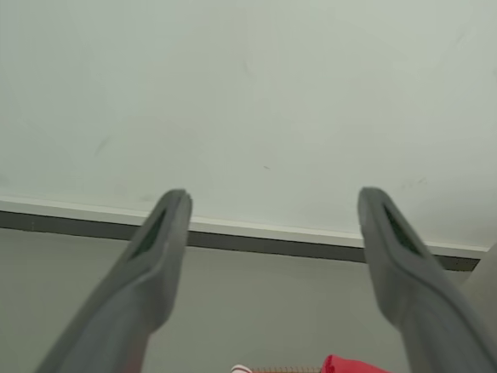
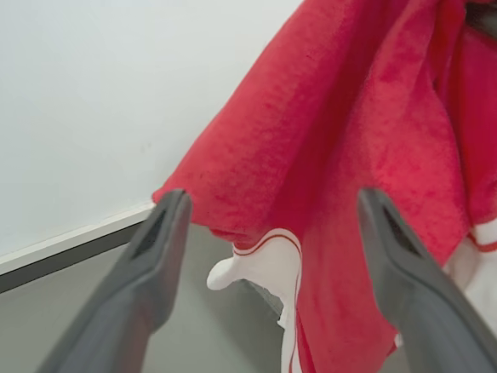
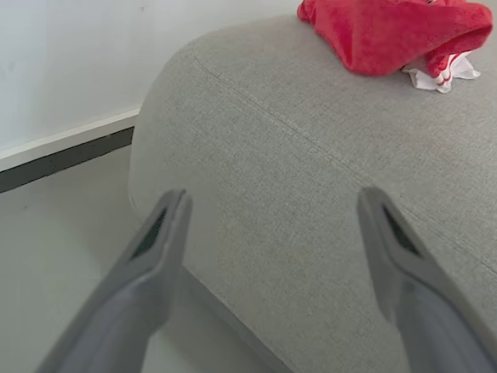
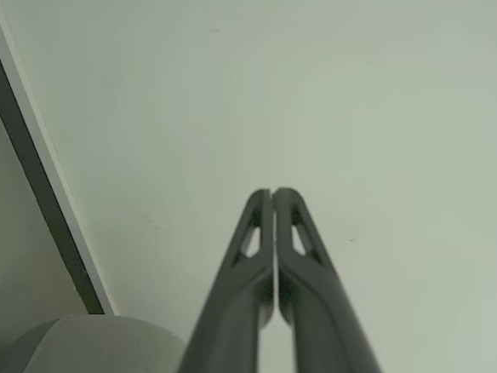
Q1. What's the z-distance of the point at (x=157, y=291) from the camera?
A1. 37.5 in

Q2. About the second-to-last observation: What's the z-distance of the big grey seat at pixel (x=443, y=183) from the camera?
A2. 13.0 in

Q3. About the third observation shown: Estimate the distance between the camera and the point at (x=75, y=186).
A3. 26.9 in

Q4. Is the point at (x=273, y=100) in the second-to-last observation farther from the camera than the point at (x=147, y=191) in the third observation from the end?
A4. No

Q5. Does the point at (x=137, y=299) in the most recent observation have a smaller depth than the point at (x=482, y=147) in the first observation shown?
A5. No

